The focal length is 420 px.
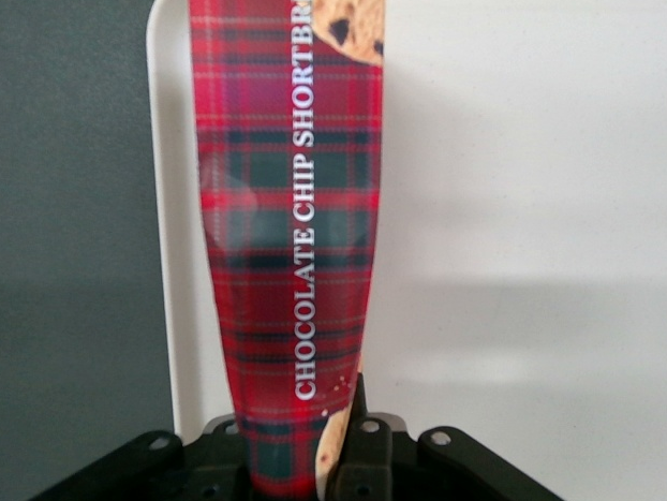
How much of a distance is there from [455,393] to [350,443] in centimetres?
10.0

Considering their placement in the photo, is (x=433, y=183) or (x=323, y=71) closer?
(x=323, y=71)

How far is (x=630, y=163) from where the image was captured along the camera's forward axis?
0.579 feet

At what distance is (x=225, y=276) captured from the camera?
0.079 m

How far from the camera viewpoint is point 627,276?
185mm

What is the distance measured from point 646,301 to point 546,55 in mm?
119

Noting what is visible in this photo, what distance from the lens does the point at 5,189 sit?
177 millimetres

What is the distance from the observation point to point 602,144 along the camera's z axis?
17.5cm

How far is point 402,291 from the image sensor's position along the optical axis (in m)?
0.183

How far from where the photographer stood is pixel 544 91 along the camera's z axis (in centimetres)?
17.1

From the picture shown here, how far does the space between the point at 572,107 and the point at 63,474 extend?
28.3 cm

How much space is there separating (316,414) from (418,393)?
0.386 feet

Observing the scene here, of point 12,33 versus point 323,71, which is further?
point 12,33

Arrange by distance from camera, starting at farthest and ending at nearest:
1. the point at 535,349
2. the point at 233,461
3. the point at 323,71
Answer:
1. the point at 535,349
2. the point at 233,461
3. the point at 323,71

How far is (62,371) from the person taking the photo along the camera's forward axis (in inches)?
7.42

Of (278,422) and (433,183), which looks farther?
(433,183)

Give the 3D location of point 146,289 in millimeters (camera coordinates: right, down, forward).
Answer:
(-83, 17, 184)

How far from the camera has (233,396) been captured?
87 mm

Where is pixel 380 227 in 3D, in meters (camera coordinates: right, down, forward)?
(0.020, -0.010, 0.178)

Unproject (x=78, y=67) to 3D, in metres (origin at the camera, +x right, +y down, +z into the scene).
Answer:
(-0.103, -0.074, 0.170)

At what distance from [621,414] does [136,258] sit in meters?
0.236

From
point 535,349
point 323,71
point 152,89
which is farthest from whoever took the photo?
point 535,349

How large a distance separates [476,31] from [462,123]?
3.6 centimetres
